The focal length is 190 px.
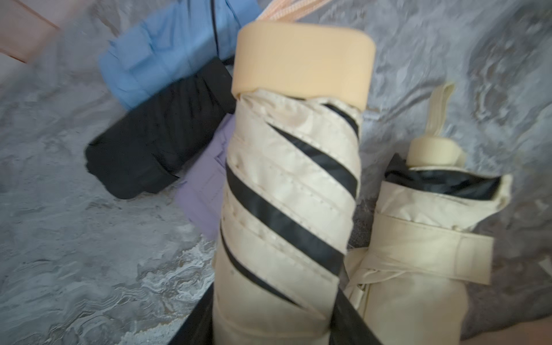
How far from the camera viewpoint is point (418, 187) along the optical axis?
13.0 cm

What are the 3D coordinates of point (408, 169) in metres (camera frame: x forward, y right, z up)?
(0.135, 0.096, 0.004)

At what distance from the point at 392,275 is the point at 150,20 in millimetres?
270

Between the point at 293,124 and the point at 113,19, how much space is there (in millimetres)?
285

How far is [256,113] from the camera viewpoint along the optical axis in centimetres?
6.0

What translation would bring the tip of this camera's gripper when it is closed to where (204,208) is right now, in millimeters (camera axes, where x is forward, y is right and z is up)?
(64, -55, 26)

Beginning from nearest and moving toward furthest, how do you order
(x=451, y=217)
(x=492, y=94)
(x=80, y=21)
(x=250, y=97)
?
(x=250, y=97) → (x=451, y=217) → (x=492, y=94) → (x=80, y=21)

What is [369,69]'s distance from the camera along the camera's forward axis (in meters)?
0.06

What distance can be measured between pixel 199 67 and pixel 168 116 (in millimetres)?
48

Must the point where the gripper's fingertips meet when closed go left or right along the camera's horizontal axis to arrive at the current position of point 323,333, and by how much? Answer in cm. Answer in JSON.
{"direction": "right", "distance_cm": 1.7}

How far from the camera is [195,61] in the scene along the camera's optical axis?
0.539 ft

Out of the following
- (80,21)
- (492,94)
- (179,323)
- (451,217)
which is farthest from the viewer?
(80,21)

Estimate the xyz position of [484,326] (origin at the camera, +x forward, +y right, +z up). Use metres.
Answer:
(0.166, 0.184, -0.121)

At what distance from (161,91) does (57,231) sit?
207 mm

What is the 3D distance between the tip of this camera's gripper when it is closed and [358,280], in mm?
85

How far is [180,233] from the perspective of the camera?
203 millimetres

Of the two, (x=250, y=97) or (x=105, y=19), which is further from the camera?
(x=105, y=19)

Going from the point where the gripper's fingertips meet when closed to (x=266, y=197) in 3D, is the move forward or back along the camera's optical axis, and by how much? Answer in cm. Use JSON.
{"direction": "back", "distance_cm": 3.9}

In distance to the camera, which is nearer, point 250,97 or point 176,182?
point 250,97

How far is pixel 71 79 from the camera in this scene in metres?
0.22

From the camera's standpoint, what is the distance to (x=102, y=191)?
0.707 feet

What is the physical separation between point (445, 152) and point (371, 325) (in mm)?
121

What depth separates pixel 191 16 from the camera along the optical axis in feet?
0.54

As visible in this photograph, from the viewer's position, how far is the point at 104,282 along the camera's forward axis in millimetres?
214

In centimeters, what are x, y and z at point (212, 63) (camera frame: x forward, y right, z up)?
(16.8, -5.1, 9.2)

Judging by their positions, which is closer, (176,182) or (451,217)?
(451,217)

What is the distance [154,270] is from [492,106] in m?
0.35
